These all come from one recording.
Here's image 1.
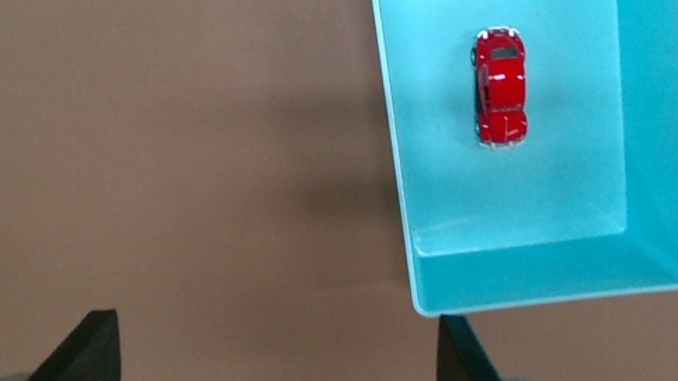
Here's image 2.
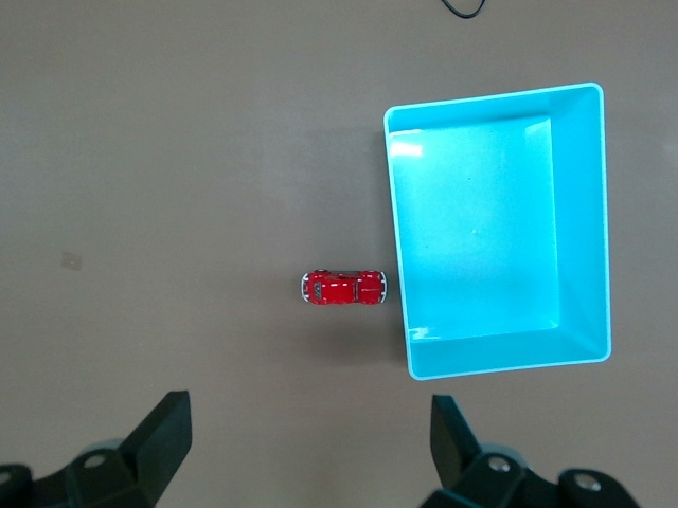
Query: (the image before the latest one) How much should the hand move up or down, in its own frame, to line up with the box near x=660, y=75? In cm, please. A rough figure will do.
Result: Up by 7 cm
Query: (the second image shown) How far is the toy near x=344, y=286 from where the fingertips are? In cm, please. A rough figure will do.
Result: Approximately 37 cm
